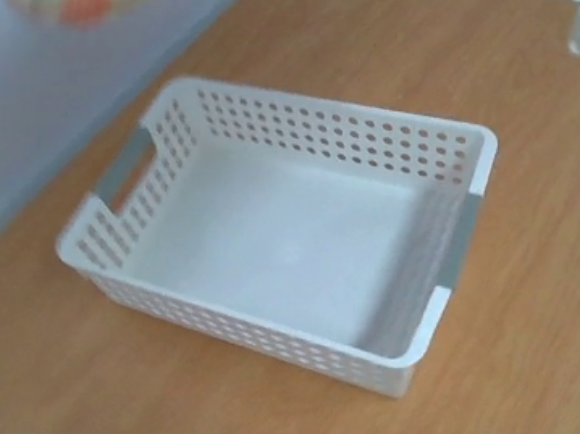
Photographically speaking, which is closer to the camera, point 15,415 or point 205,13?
point 15,415

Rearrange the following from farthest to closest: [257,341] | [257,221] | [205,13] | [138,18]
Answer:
[205,13]
[138,18]
[257,221]
[257,341]

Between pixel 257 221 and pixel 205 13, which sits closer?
pixel 257 221

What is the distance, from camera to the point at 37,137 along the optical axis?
26.10 inches

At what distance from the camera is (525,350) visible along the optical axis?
46.7 centimetres

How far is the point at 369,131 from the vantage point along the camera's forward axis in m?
0.540

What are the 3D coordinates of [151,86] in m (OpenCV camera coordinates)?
(-0.159, -0.148, 0.727)

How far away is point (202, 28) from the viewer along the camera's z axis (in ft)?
2.559

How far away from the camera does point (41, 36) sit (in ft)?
2.019

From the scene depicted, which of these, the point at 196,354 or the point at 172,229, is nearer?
the point at 196,354

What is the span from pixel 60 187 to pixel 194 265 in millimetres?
198

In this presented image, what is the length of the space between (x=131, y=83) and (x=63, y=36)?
0.111m

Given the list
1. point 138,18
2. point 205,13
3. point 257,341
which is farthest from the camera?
point 205,13

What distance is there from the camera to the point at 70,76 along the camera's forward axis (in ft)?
2.181

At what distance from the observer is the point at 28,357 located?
1.771 ft

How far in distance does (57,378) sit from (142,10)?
41.0 centimetres

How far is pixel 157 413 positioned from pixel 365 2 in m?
0.512

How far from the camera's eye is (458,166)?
1.734 feet

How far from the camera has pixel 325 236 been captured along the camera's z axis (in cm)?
55.5

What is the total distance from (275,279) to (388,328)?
10.5cm

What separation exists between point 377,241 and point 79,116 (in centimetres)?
36.7

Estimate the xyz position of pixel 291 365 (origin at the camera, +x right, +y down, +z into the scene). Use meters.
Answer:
(0.001, 0.117, 0.492)

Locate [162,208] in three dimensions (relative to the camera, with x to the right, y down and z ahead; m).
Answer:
(-0.121, -0.007, 0.598)
